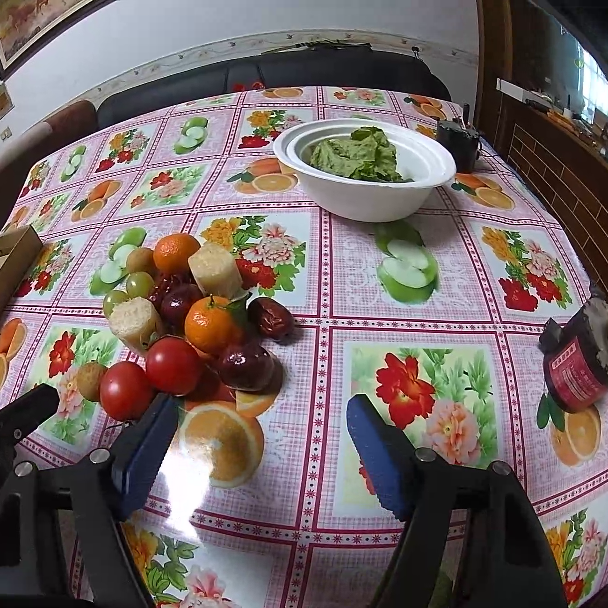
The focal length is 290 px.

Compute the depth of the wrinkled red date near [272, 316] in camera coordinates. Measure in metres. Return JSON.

{"answer_m": 0.163}

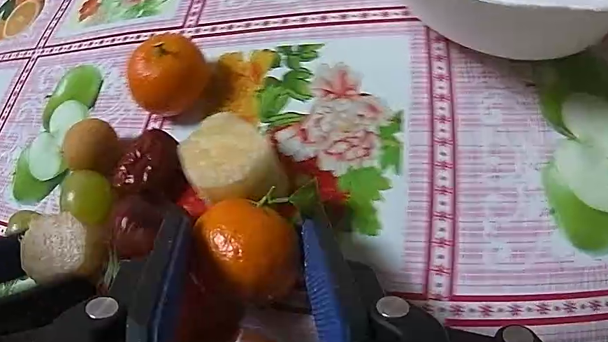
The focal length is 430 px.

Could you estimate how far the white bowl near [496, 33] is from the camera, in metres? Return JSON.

{"answer_m": 0.124}

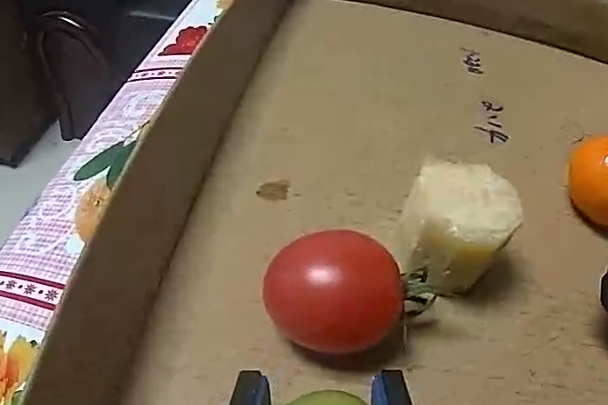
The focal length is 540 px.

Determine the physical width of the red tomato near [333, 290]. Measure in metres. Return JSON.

{"answer_m": 0.036}

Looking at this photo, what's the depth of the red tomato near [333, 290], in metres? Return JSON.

{"answer_m": 0.129}

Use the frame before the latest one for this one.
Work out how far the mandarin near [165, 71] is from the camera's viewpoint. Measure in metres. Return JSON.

{"answer_m": 0.175}

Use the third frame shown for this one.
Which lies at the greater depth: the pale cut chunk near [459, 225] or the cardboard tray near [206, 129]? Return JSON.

{"answer": "cardboard tray"}

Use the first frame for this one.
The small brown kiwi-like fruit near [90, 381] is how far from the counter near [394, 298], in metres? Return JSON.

{"answer_m": 0.201}

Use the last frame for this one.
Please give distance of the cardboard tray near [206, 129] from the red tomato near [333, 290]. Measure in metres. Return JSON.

{"answer_m": 0.088}

